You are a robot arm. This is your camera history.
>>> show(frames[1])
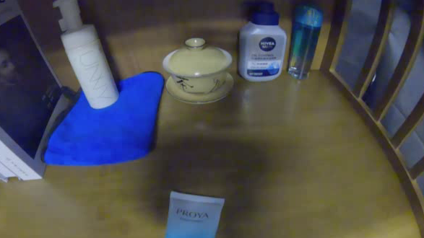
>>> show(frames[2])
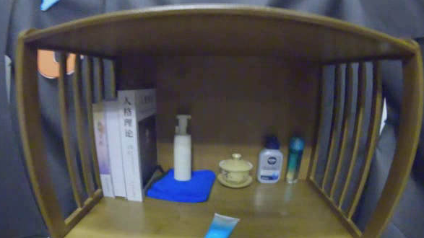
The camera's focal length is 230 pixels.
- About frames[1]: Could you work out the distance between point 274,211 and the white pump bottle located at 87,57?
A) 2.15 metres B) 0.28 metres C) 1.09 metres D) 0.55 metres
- B
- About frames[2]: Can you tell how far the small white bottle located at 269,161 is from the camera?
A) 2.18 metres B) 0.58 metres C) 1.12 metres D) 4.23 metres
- B
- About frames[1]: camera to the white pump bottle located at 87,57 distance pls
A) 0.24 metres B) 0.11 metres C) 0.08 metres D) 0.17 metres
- A
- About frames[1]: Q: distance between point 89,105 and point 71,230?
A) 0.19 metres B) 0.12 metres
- A
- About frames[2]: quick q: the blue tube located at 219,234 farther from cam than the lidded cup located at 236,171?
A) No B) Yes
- A
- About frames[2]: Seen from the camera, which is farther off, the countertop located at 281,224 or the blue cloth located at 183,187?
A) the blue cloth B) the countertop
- A
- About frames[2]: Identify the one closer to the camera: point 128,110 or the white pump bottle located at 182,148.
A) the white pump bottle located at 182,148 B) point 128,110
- B
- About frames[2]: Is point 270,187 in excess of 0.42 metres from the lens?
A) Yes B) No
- A
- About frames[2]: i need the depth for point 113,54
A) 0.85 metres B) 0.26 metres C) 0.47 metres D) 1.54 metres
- C
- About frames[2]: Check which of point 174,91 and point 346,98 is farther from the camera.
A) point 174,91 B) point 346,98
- A
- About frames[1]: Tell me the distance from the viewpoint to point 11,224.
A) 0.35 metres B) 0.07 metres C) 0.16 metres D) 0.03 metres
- C
